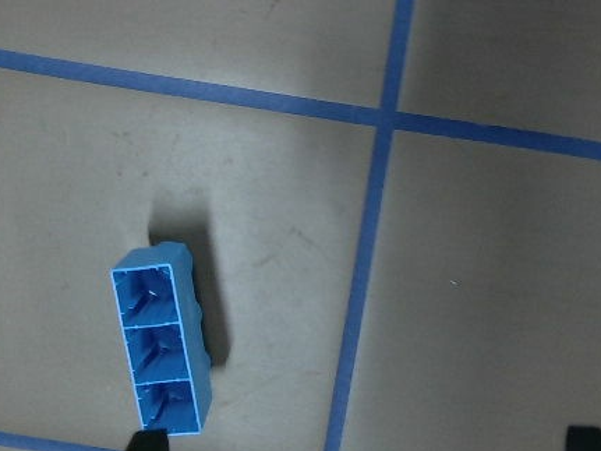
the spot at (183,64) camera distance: 14.0in.
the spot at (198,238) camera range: 15.1in.
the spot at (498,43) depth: 13.6in.
